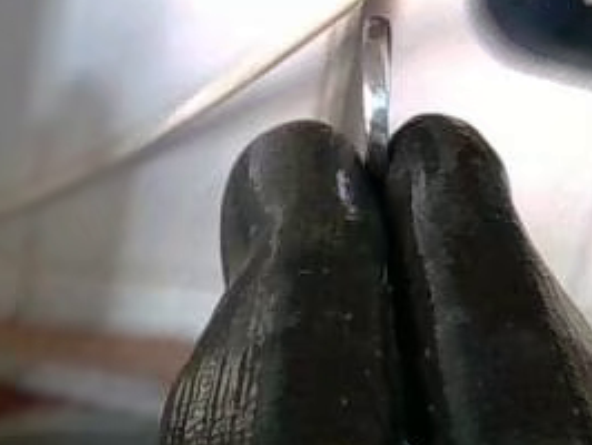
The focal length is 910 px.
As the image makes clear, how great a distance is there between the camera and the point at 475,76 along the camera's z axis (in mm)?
567

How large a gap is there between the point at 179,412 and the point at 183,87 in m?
0.472

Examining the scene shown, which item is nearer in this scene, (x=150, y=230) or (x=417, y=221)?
(x=417, y=221)

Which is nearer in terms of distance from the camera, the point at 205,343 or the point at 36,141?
the point at 205,343

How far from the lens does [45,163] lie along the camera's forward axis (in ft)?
1.707

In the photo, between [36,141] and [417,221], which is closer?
[417,221]

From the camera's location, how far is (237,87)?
0.491 meters

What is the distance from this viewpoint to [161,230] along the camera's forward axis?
0.551 metres

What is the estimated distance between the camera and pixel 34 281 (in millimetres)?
542

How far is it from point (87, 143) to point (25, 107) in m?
0.041

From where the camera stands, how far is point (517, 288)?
7.0cm

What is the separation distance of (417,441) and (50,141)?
1.576ft

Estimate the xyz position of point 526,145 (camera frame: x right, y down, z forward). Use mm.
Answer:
(153, -52, 593)

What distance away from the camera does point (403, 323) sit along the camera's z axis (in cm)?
7.2

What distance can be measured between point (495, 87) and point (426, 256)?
20.53 inches

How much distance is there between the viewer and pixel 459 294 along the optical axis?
2.73 inches

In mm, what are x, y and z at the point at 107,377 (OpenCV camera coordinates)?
(-105, 85, 511)

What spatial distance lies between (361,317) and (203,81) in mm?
472

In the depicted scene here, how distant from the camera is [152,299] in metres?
0.563

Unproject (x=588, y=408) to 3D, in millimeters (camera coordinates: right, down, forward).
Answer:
(20, 13, 63)
